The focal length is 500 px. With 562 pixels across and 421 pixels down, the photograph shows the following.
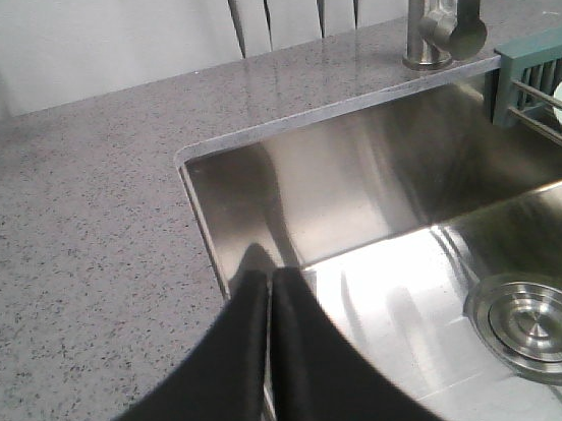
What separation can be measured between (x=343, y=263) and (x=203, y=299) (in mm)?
306

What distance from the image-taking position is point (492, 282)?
57.4cm

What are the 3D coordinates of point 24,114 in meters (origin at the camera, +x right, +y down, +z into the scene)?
(-0.301, -0.113, 0.584)

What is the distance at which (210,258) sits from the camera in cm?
35.8

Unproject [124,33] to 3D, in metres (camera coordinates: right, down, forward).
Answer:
(-0.190, -0.216, 0.598)

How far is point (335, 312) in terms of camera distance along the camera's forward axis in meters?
0.555

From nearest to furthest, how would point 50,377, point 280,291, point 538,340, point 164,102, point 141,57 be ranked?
point 280,291
point 50,377
point 538,340
point 164,102
point 141,57

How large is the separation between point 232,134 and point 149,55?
8.26 inches

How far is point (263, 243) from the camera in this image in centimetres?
57.5

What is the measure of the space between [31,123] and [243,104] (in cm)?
24.4

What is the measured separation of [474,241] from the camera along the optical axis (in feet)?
2.019

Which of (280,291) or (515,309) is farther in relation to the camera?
(515,309)

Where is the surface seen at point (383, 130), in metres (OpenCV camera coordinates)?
(0.112, -0.087, 0.549)

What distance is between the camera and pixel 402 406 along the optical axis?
0.222 ft

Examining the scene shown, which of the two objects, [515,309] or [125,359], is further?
[515,309]

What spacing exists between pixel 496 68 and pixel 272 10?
0.272 metres

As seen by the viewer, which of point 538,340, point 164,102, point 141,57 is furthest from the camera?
point 141,57

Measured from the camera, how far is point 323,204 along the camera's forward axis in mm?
576

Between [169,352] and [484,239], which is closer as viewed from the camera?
[169,352]

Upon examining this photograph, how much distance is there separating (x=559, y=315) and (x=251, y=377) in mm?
548

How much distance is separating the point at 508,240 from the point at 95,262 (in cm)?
47.4

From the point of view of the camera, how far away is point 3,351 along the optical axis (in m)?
0.314

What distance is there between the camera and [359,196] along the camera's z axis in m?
0.590
